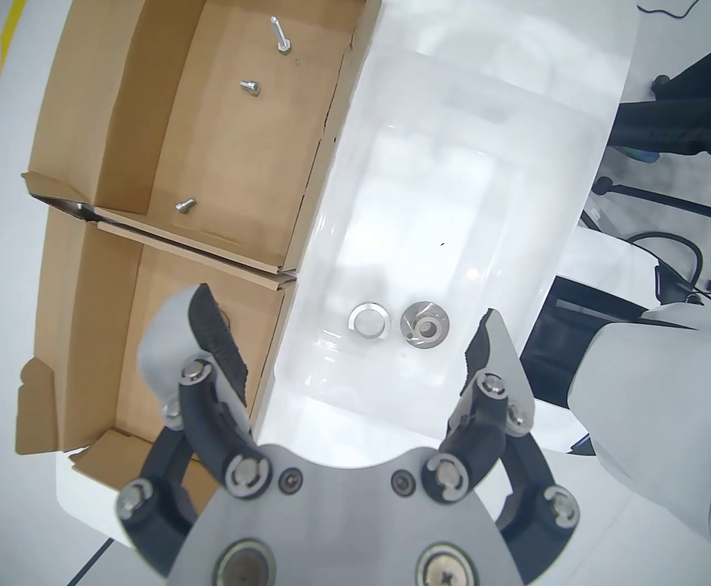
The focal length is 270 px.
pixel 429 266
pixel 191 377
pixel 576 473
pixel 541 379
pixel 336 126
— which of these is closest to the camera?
pixel 191 377

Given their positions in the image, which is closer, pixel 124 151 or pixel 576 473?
pixel 124 151

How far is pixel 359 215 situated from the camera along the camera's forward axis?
30.6 cm

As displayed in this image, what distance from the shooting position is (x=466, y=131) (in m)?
0.286

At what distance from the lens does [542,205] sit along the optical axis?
0.954 ft

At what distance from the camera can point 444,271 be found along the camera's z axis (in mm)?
308

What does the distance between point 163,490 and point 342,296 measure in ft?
0.865

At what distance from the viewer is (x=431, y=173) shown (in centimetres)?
29.4

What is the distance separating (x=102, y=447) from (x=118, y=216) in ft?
1.042

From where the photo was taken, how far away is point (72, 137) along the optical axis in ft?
0.867

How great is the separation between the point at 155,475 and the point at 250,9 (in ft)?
1.432

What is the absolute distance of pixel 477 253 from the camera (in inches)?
11.93

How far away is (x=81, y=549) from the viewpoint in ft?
3.979

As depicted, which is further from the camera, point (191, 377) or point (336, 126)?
point (336, 126)

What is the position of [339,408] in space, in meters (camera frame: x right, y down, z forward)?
(-0.009, 0.143, 0.340)

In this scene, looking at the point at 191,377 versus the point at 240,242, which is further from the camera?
the point at 240,242

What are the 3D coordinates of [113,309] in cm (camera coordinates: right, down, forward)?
(-29.5, 1.6, 32.2)

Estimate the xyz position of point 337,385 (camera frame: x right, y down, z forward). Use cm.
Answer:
(-1.1, 11.3, 33.6)

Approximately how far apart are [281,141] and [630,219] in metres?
1.351

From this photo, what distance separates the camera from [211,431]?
6.5 centimetres

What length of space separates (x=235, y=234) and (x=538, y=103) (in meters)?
0.376

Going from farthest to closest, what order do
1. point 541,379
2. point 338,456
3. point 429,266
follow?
point 541,379
point 338,456
point 429,266

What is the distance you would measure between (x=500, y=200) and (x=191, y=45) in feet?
1.324
